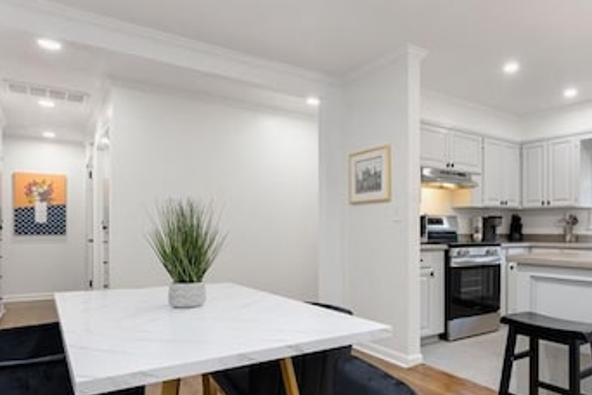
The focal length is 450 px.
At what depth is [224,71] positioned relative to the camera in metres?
3.80

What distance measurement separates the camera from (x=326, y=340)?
3.88 feet

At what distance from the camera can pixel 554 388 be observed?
1993 millimetres

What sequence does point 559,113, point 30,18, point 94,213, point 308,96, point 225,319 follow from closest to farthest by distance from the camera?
1. point 225,319
2. point 30,18
3. point 308,96
4. point 559,113
5. point 94,213

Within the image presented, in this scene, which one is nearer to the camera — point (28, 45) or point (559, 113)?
point (28, 45)

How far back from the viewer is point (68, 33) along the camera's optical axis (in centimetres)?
328

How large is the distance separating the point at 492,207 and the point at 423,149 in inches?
52.4

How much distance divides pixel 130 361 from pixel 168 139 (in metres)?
3.78

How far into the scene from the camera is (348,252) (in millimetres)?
4062

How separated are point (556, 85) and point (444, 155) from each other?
1.30 meters

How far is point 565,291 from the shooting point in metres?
2.15

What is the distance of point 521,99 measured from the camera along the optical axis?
4711 mm

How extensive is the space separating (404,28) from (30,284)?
6.49 metres

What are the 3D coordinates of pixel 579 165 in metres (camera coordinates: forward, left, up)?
(4.68, -3.26, 0.37)

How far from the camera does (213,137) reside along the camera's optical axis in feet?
16.0

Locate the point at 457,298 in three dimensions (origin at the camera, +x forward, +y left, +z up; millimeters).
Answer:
(3990, -1561, -971)

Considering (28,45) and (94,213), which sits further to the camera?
(94,213)

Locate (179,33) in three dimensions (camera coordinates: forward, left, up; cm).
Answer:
(354, 80, 117)

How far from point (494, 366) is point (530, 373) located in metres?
1.14

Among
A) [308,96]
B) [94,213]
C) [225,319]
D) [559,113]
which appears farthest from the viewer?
[94,213]

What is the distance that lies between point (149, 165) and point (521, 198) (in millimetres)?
4289

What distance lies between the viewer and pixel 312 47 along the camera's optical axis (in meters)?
3.60

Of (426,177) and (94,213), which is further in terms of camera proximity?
(94,213)
